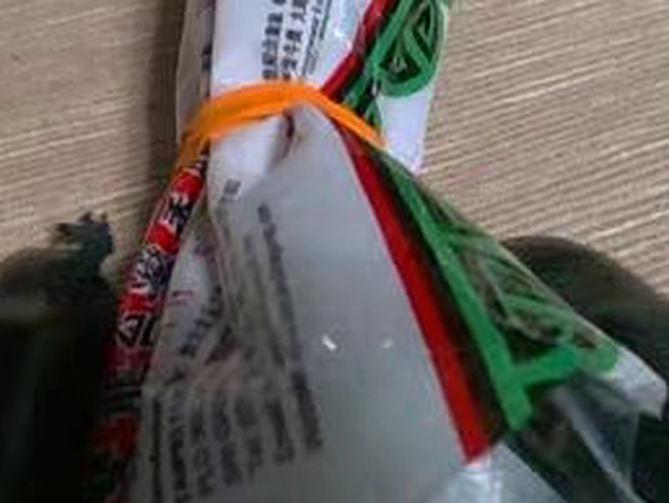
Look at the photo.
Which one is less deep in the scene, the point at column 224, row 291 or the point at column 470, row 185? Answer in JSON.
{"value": "point at column 224, row 291"}
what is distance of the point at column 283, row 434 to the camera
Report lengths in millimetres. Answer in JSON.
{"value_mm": 61}
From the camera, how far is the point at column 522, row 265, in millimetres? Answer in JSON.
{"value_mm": 73}
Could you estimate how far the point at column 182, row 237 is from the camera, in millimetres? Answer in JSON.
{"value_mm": 86}
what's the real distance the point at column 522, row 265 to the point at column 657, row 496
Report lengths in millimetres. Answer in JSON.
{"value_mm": 17}
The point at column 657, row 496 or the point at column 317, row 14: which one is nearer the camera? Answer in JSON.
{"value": "point at column 657, row 496"}
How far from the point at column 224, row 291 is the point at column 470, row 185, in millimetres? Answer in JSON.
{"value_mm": 59}
